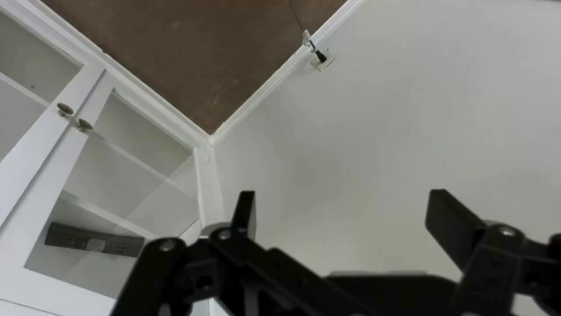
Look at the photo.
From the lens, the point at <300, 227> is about 83.5 cm away.
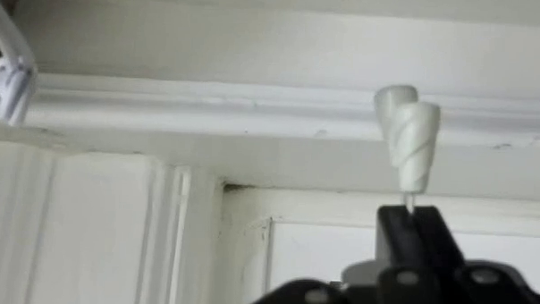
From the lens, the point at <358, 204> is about 35.1 cm away.
